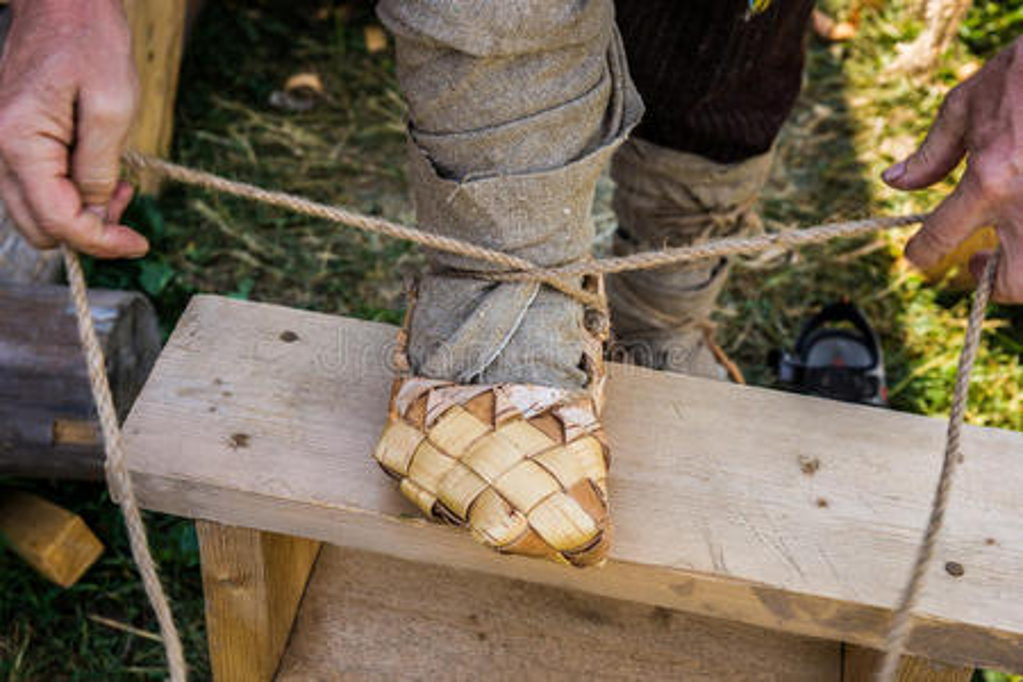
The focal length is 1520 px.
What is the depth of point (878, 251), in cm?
149.8
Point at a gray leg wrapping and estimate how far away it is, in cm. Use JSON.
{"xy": [676, 221], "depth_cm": 111.5}
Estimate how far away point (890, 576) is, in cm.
81.7
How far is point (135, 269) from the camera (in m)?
1.354
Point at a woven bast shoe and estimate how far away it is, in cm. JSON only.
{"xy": [505, 460], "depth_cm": 75.2}
